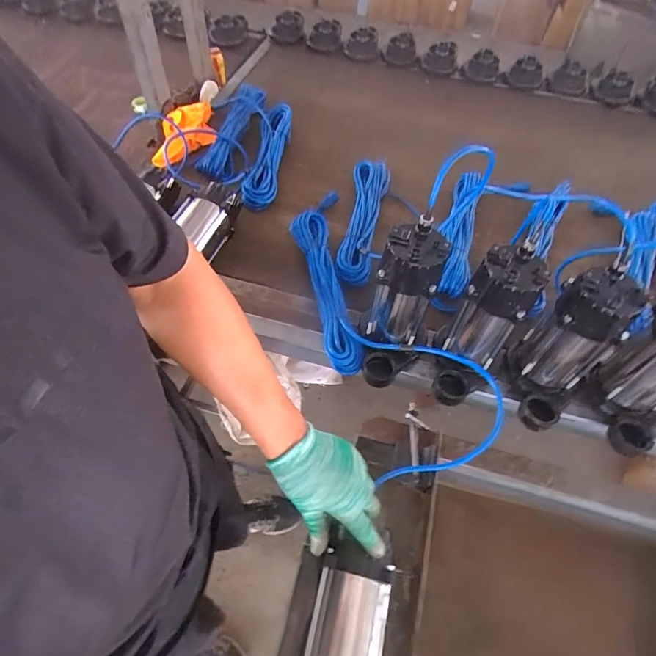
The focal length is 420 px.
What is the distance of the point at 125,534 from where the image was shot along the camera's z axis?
12.04 inches

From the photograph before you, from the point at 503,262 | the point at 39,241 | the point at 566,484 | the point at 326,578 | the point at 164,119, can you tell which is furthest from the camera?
the point at 164,119

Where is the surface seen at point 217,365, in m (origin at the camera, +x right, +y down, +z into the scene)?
(-0.115, 0.039, 0.439)

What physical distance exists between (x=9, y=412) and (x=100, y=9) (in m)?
1.577

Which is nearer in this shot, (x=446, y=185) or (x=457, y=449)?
(x=457, y=449)

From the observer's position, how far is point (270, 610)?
1145 millimetres

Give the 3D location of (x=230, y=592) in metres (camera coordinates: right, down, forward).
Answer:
(-0.274, 0.740, 1.175)

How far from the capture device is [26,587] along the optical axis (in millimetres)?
230

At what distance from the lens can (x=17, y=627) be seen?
0.757ft

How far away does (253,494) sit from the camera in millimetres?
1317

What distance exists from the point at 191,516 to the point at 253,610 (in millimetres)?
965

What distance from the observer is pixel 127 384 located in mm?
285

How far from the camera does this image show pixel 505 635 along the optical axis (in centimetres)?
66.5

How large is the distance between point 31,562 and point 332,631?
0.345m

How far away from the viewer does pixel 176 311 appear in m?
0.416

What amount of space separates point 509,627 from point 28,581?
2.341 feet

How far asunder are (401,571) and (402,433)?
0.622 ft

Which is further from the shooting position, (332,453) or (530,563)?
(530,563)

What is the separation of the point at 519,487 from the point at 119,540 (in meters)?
0.577

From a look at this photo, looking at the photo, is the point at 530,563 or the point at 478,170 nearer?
the point at 530,563

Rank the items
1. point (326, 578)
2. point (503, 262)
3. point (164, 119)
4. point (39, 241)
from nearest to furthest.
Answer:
point (39, 241), point (326, 578), point (503, 262), point (164, 119)

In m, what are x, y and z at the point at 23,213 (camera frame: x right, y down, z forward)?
(-0.163, -0.061, 0.225)

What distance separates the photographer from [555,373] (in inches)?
26.52
